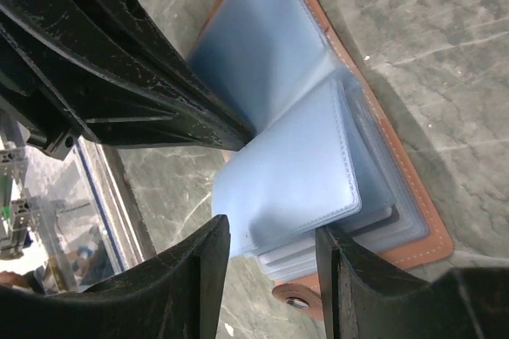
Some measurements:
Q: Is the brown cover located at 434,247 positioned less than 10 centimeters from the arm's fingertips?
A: yes
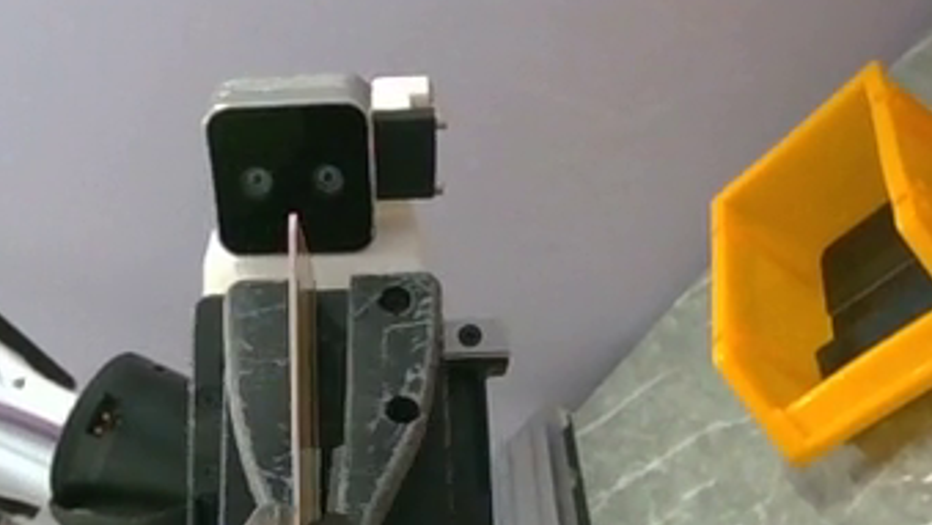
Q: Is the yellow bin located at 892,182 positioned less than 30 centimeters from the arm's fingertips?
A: no
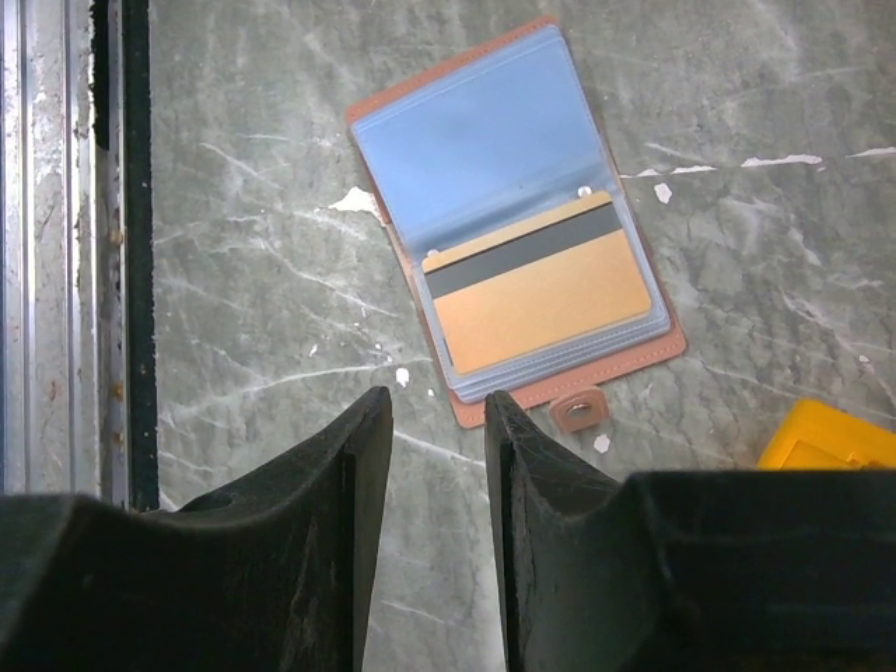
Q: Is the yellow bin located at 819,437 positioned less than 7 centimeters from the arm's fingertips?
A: no
